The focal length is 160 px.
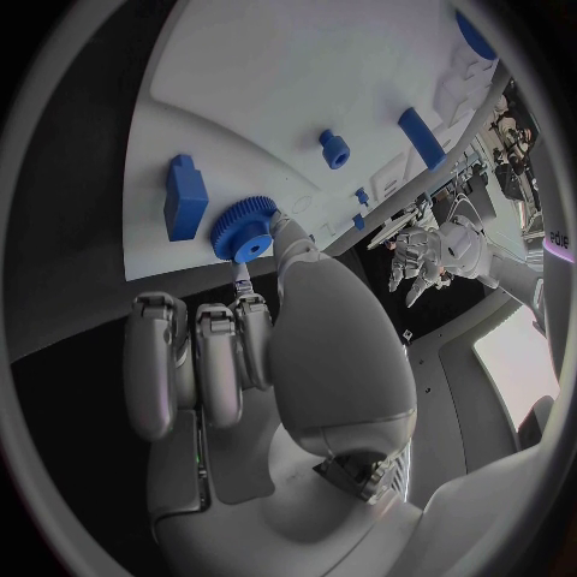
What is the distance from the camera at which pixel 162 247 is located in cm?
9.5

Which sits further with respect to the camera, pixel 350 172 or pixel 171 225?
pixel 350 172

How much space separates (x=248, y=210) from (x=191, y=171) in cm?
5.1

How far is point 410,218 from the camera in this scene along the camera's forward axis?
1196 mm

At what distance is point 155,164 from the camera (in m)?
0.049

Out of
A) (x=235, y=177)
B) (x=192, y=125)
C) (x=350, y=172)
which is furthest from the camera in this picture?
(x=350, y=172)

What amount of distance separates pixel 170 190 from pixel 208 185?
0.029 meters

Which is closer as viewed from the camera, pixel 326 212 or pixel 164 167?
pixel 164 167

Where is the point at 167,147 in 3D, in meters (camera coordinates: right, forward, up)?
(-0.048, 0.047, 0.047)

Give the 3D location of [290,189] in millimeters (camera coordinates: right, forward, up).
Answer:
(6, 120, 63)

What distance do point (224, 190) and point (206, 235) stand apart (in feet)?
0.125

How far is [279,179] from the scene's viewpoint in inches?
4.08

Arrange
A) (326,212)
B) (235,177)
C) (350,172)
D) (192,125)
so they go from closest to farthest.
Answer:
(192,125), (235,177), (350,172), (326,212)

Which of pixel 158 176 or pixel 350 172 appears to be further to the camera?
pixel 350 172

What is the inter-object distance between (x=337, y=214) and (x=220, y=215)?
0.178 meters

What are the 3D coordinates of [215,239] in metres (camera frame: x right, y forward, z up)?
(-0.047, 0.106, 0.027)

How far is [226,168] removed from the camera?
74 mm

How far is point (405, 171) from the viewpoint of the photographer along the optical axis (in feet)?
0.601

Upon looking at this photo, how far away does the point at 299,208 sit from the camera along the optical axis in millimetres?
155

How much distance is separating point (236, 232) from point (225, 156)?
4.8 cm

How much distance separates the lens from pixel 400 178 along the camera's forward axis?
0.636 feet

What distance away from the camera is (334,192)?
15.9 centimetres
